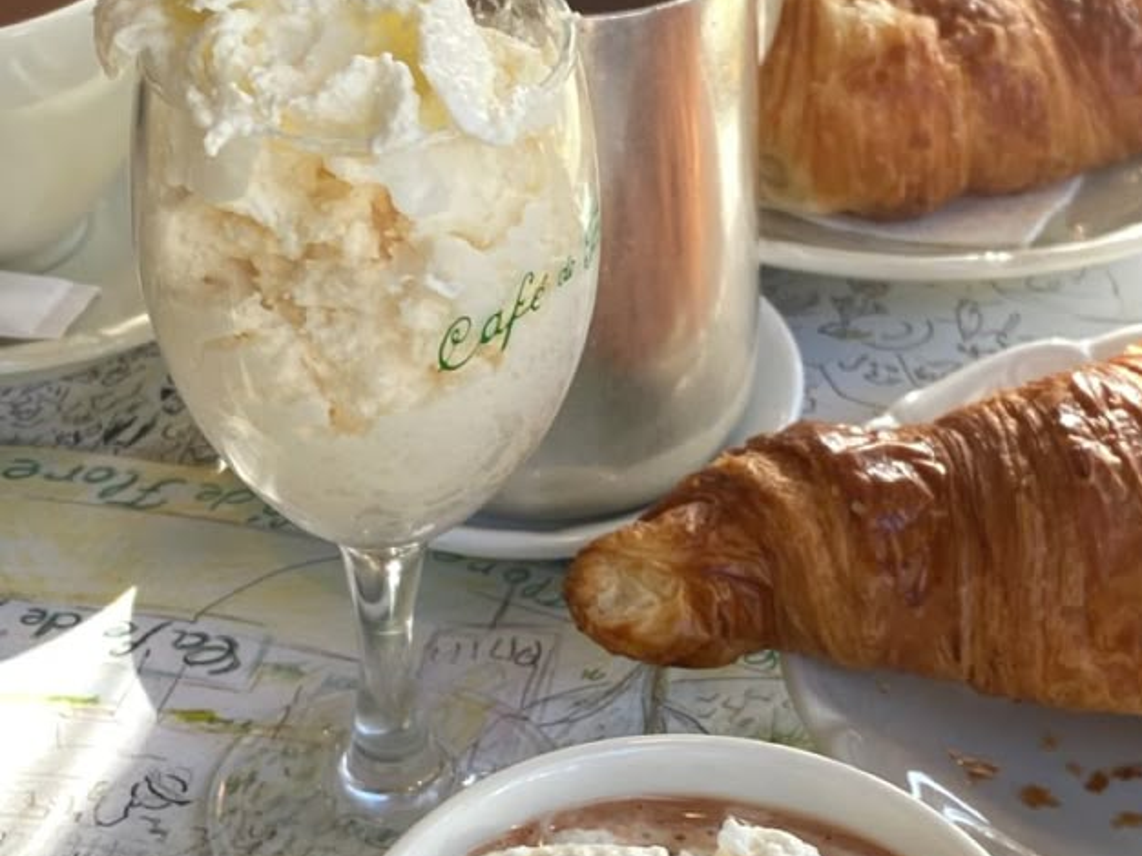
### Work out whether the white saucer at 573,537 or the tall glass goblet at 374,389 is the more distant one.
white saucer

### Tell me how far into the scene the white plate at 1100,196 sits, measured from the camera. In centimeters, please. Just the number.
65.6

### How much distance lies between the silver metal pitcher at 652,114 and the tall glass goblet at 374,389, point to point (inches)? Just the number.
3.9

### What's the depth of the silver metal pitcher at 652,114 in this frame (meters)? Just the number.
0.513

